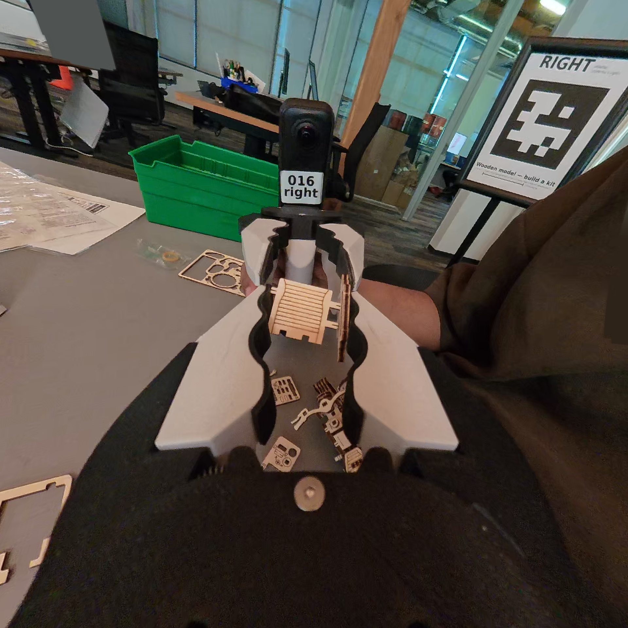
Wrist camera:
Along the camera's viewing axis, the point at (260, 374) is 8.1 cm out.
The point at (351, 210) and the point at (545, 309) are 356.2 cm apart.
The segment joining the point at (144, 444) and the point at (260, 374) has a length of 3.3 cm.
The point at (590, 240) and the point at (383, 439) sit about 28.4 cm from each other.
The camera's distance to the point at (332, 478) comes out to 5.3 cm.
